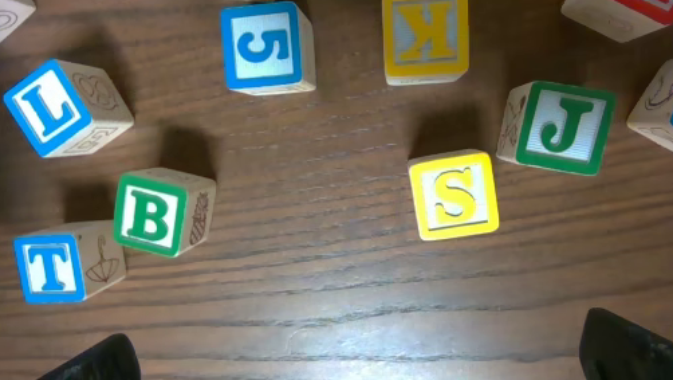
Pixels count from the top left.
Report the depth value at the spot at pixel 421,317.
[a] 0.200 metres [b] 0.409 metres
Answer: [a] 0.200 metres
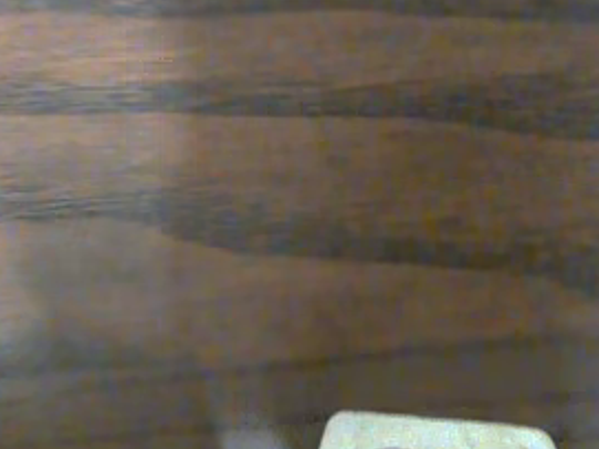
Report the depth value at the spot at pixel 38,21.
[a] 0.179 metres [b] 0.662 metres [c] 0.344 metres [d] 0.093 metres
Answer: [d] 0.093 metres
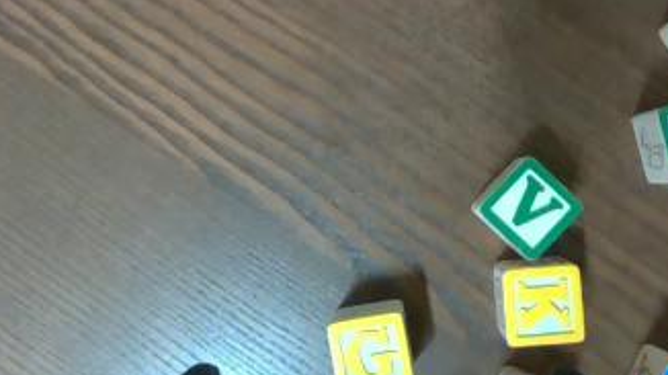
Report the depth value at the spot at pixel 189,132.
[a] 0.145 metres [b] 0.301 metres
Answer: [b] 0.301 metres
